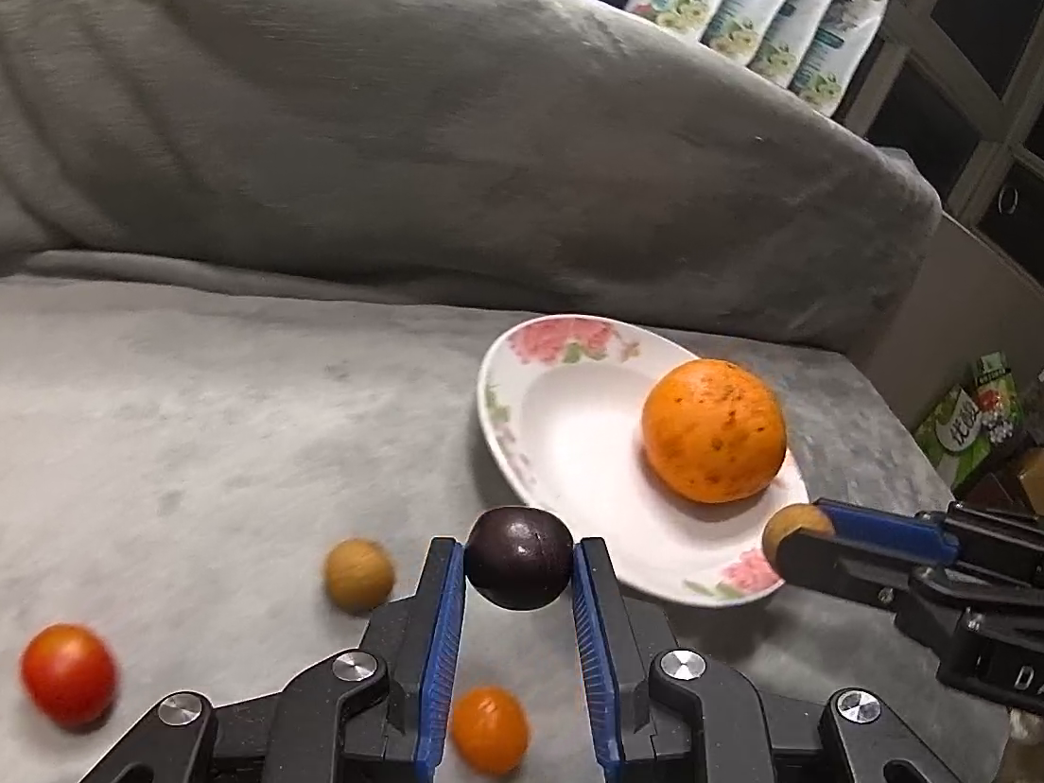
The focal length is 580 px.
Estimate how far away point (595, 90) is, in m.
0.269
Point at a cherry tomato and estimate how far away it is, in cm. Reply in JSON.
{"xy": [490, 730], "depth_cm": 15.7}
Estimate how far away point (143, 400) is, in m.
0.216
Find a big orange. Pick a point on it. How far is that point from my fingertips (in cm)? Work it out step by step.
Where the fingertips would meet: at (517, 556), depth: about 13.1 cm
Big orange: at (710, 423), depth: about 25.5 cm
Forward = object depth - fingertip depth = 25.5 - 13.1 = 12.4 cm
Right of the fingertips: about 8.7 cm
Down from the fingertips: about -2.7 cm
Total distance = sqrt(forward^2 + right^2 + down^2) = sqrt(12.4^2 + 8.7^2 + (-2.7)^2) = 15.4 cm
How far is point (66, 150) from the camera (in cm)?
20.7
